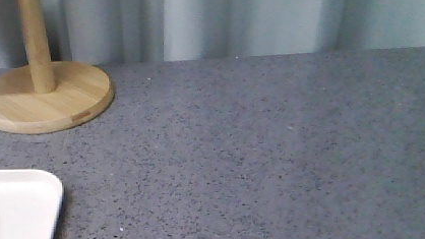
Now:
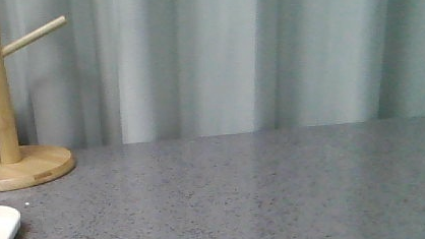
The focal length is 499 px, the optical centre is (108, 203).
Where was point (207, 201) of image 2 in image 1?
[260, 172]
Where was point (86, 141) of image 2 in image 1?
[124, 54]
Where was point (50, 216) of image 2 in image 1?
[92, 180]
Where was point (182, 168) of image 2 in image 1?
[232, 111]
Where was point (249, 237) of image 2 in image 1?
[304, 235]
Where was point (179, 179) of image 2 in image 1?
[229, 131]
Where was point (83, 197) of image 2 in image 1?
[126, 152]
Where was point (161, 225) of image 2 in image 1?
[209, 206]
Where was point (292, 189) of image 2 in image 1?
[353, 160]
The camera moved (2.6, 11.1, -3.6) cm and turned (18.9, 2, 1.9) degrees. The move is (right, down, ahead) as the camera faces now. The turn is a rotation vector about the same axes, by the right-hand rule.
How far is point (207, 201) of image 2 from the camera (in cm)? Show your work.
Same point in image 1: (260, 172)
Lens distortion: small
With the camera's turn undone = (260, 172) rotated by (-18.9, -2, -1.9) degrees = (247, 334)
Shift in y = 334 − 201 = 133 px
Pixels from centre = 334 − 203 = 131 px
Depth = (focal length × move down − pixels from centre × move ahead) / shift = (499 × 11.1 − 131 × (-3.6)) / 133 = (5538.9 − (-471.6)) / 133 = 6010.5 / 133 = 45.2 cm
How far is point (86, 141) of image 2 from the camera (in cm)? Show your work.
Same point in image 1: (124, 54)
Lens distortion: small
With the camera's turn undone = (124, 54) rotated by (-18.9, -2, -1.9) degrees = (104, 223)
Shift in y = 223 − 141 = 82 px
Pixels from centre = 223 − 203 = 20 px
Depth = (focal length × move down − pixels from centre × move ahead) / shift = (499 × 11.1 − 20 × (-3.6)) / 82 = (5538.9 − (-72)) / 82 = 5610.9 / 82 = 68.4 cm
